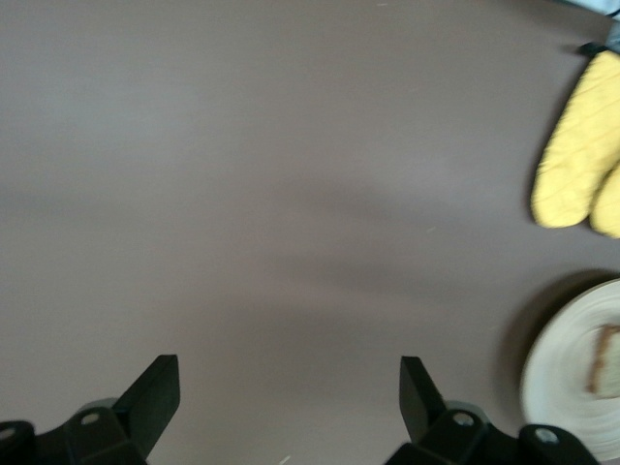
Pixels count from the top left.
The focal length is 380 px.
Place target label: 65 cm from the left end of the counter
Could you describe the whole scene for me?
A mostly bare grey surface fills the view, with a yellow quilted mitt at the upper right and a pale round plate holding a piece of bread at the lower right. Two black gripper fingers reach in from the bottom edge. Part of a light blue object also peeks in at the top right corner.
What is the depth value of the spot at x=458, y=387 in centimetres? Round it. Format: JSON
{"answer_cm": 57}
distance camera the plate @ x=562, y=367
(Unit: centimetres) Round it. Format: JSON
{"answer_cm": 59}
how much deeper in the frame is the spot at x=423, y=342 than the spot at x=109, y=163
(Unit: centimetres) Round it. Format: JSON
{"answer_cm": 12}
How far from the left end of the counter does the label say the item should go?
65 cm
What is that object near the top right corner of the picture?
A yellow quilted oven mitt
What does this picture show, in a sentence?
It shows a robot gripper's black fingers over a grey surface, with a yellow mitt and a plate with a piece of bread off to the right.
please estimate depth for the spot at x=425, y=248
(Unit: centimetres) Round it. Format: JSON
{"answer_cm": 51}
